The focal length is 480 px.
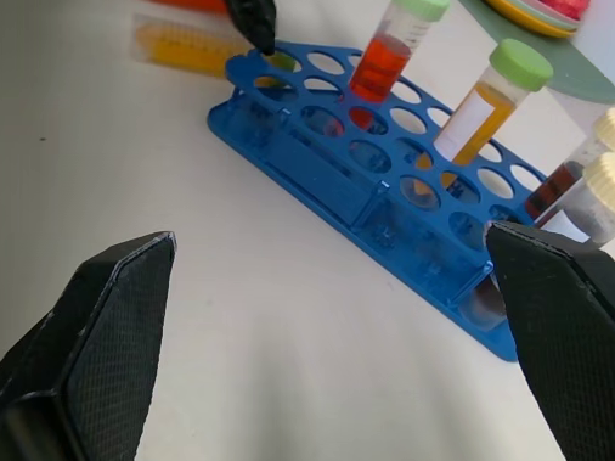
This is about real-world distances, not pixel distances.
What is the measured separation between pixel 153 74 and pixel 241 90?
0.071 meters

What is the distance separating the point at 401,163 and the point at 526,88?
0.078 meters

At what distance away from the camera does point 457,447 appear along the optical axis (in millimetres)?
233

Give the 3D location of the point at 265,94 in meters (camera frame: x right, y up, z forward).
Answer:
(-0.025, 0.080, 0.281)

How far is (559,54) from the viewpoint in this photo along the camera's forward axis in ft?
2.280

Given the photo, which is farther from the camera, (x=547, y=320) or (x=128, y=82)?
(x=128, y=82)

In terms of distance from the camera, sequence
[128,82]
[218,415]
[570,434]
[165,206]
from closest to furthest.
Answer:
[570,434] < [218,415] < [165,206] < [128,82]

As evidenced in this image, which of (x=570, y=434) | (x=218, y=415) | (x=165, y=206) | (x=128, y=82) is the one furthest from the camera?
(x=128, y=82)

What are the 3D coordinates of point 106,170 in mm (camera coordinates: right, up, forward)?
(-108, 32, 254)

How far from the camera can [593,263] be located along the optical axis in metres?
0.076

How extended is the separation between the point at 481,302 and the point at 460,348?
30 mm

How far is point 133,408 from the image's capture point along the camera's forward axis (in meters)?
0.077

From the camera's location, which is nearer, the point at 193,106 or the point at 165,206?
the point at 165,206

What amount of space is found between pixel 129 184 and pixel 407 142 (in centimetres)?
17.0

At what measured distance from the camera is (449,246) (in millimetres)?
258

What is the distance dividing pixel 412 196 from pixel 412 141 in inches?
1.89

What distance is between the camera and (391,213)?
279mm

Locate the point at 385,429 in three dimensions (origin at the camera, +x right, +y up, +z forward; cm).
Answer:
(3.6, -9.1, 22.4)

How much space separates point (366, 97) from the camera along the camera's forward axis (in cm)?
31.2

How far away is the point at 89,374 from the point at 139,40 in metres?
0.327

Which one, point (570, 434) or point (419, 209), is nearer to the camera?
point (570, 434)

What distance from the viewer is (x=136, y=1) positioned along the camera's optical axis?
36.4 cm

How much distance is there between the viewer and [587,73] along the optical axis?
0.690 metres
